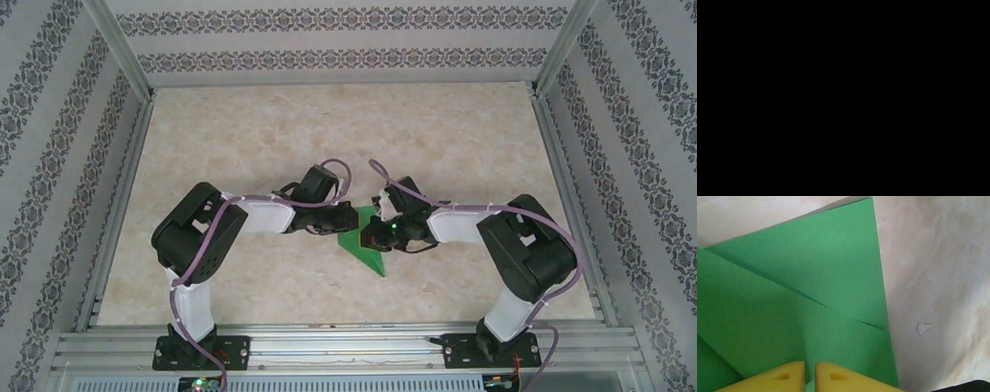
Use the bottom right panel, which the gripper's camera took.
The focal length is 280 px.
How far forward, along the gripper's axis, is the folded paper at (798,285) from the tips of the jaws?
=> about 1.0 cm
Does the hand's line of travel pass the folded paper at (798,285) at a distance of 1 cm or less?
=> no
